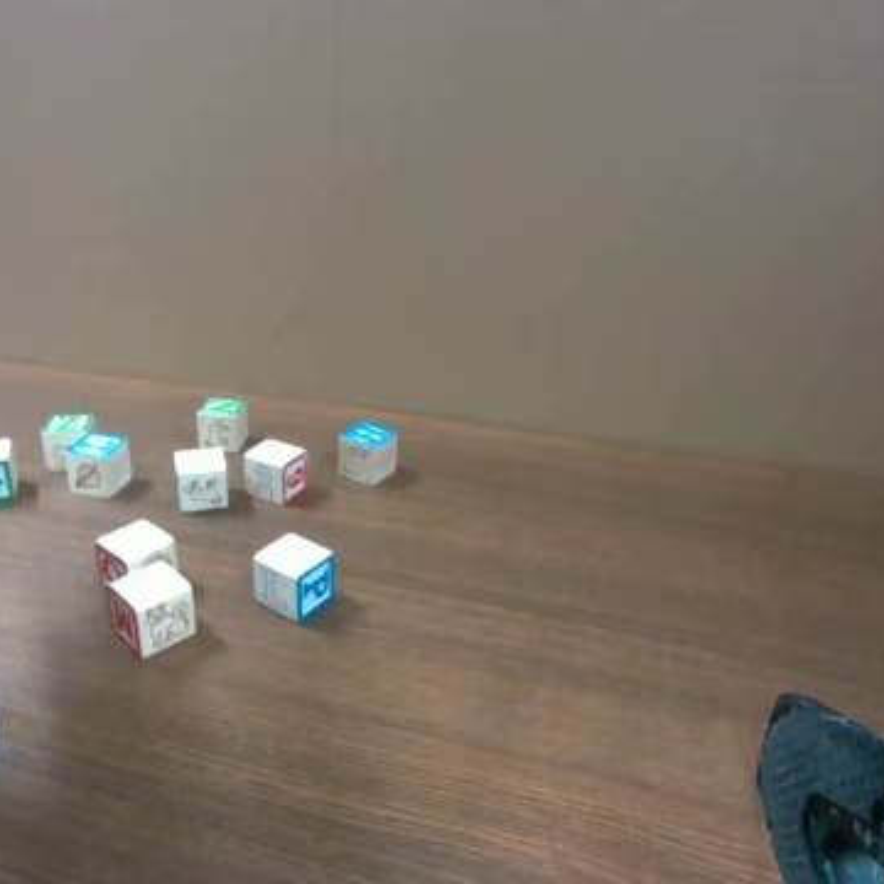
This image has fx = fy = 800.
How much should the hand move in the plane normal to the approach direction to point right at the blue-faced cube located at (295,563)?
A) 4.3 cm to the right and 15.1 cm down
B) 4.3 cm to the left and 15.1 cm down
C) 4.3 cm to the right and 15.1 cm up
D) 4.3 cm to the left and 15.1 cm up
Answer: B)
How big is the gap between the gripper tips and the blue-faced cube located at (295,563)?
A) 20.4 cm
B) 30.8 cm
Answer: B)
